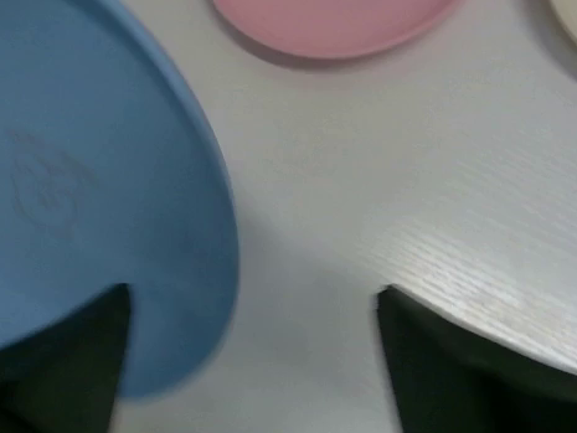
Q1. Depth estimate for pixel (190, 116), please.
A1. 153 millimeters.

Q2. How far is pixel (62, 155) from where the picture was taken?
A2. Approximately 184 millimeters.

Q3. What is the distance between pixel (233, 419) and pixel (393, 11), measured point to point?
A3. Roughly 285 millimeters in a straight line.

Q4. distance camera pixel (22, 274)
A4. Around 208 millimeters.

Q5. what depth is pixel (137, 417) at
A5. Pixel (137, 417) sits about 320 millimeters away.

